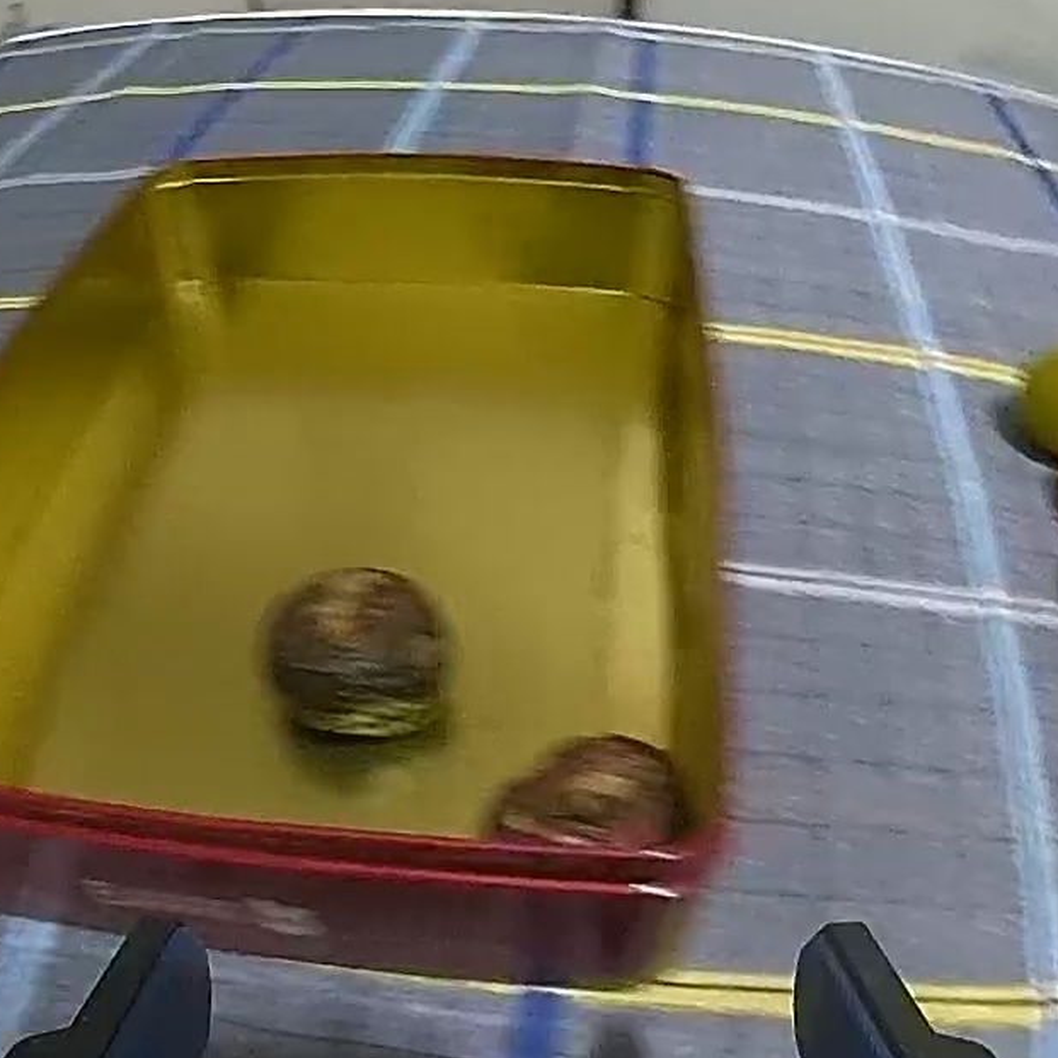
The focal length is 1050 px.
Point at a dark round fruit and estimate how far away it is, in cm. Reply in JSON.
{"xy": [355, 646], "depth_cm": 20.9}
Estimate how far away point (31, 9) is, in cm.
105.7
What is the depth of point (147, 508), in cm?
27.0
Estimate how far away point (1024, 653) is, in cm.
24.0
